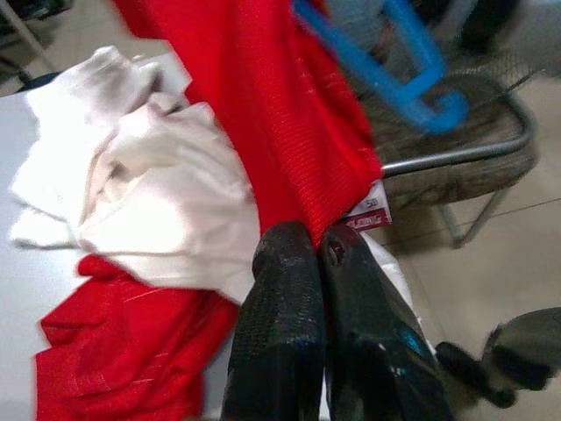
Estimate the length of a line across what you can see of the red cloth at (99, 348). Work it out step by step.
Real span ~ 12.3 cm
Edges: (44, 331), (202, 380)
Span in pixels = sqrt((202 - 44)**2 + (380 - 331)**2) = 165 px
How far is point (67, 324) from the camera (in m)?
0.262
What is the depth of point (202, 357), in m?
0.252
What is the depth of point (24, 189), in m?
0.349
